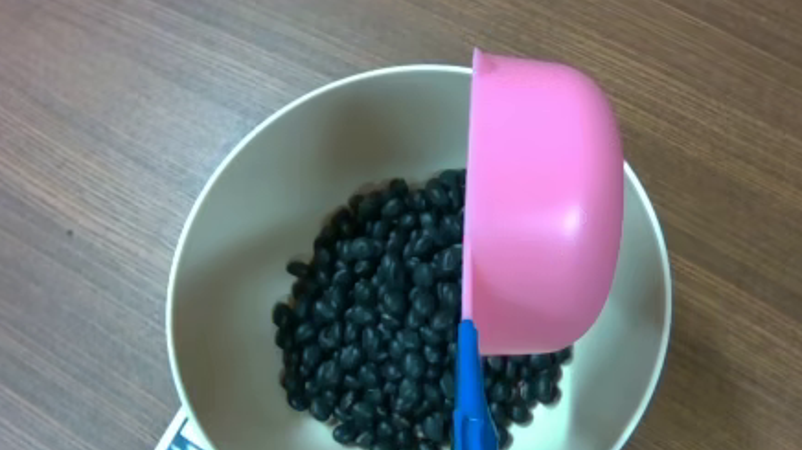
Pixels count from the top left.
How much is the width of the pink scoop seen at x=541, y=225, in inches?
1.3 inches
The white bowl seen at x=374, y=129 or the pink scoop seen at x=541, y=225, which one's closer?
The pink scoop
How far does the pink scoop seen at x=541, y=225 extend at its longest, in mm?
64 millimetres
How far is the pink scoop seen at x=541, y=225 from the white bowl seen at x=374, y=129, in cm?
14.1 centimetres
